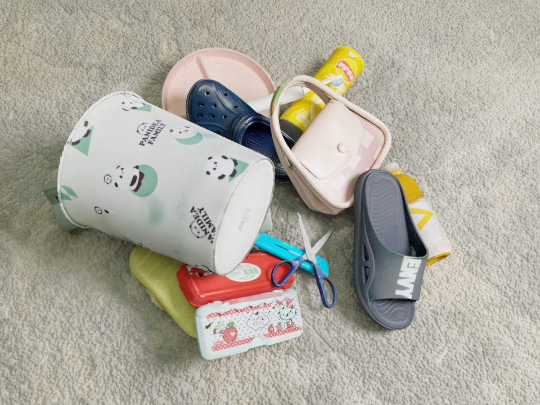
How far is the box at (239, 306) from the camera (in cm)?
82.1
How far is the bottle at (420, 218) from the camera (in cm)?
91.0
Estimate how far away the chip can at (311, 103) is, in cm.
100.7
